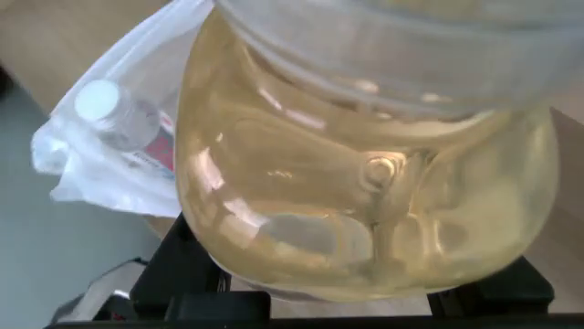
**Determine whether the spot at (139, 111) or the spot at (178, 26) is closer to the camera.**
The spot at (139, 111)

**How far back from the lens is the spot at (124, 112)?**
28 cm

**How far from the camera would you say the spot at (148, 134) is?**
30 cm

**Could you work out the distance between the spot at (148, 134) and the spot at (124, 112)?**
3 cm

